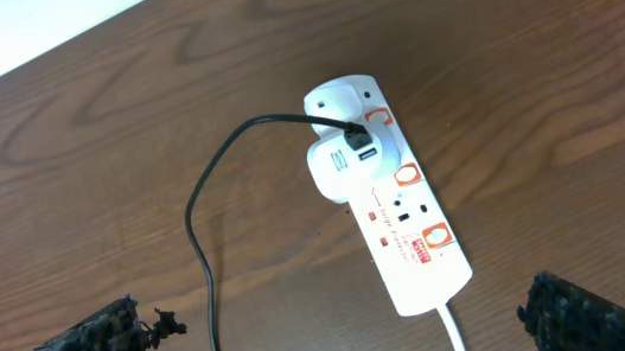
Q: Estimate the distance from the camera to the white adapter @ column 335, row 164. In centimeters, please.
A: approx. 29.7 cm
